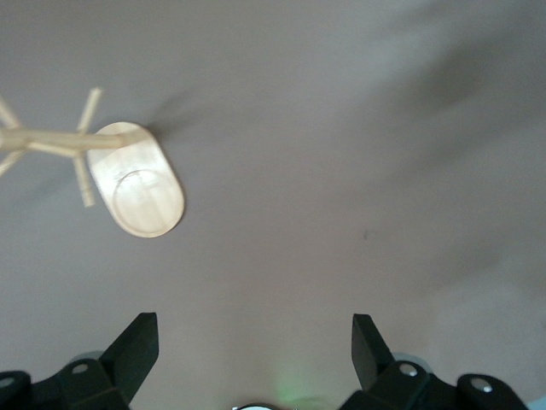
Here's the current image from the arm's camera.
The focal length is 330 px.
Q1. how much behind the spot at pixel (52, 17) is the spot at pixel (474, 203)
Report lengths in m.
A1. about 0.084 metres

Q2. What's the distance to the spot at pixel (319, 69) from the camera position? Report lengths in m.
A2. about 0.592 metres

Q3. depth of the spot at pixel (268, 280)
Report lengths in m.
A3. about 0.663 metres

Q4. Can you tell how far the spot at pixel (409, 244) is from the camera? Report lengths in m.
A4. about 0.657 metres

Q5. How far is it from the spot at pixel (268, 280) over to the spot at pixel (52, 17)? Report lengths in m.
A5. about 0.604 metres

